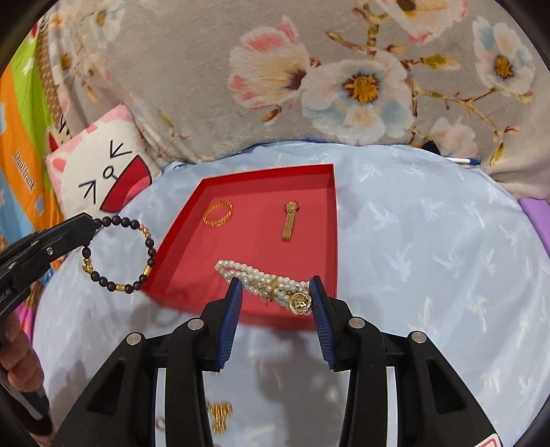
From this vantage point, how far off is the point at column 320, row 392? ~15.7 cm.
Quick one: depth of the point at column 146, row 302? ~27.0 cm.
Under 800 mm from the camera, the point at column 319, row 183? Yes.
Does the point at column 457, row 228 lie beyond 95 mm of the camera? Yes.
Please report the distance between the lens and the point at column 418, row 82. ~23.9 cm.
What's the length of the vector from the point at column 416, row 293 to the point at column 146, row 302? ~36.9 cm.
